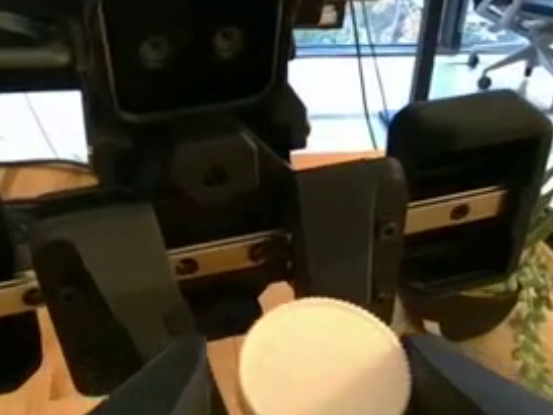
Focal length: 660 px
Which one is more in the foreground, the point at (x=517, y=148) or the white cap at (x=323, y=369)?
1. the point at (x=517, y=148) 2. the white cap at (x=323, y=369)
2.
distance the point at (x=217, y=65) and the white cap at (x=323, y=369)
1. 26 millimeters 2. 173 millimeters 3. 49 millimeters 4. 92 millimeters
4.
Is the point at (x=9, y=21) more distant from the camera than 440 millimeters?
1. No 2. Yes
2.
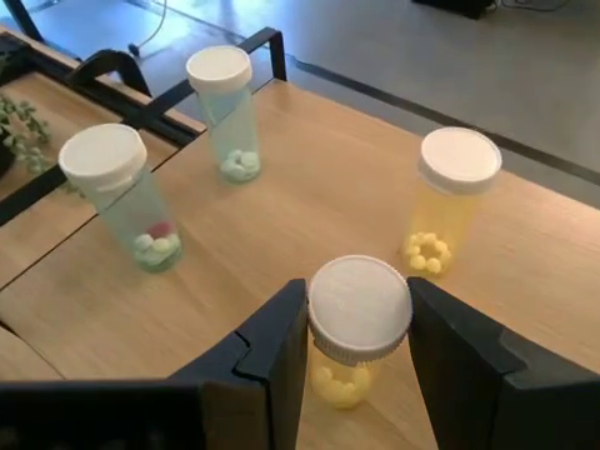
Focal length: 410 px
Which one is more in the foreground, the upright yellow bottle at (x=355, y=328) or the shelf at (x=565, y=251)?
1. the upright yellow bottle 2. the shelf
1.
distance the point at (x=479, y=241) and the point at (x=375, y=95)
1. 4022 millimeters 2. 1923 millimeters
2.
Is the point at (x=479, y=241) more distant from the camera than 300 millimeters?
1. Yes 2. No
2.
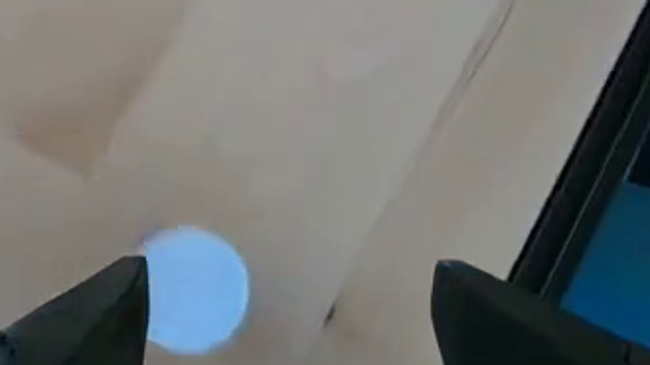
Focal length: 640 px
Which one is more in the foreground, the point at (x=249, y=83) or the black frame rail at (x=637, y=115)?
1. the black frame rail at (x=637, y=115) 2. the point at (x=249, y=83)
2.
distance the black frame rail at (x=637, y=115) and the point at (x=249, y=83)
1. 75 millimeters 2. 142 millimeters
2.
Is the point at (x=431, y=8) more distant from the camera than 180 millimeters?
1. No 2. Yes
2.
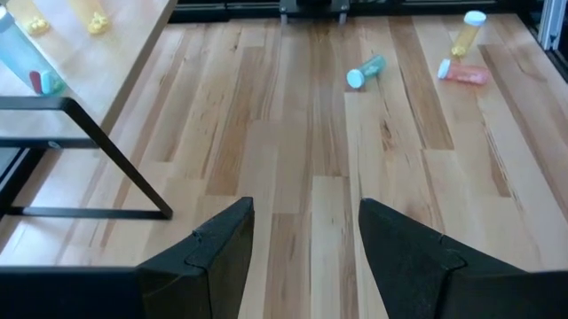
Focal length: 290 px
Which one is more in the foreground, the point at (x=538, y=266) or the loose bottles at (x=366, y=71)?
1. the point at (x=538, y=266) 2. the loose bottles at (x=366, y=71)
1.
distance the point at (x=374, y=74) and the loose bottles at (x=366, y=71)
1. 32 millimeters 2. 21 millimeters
2.
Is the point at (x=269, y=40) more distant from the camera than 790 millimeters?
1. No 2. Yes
1.
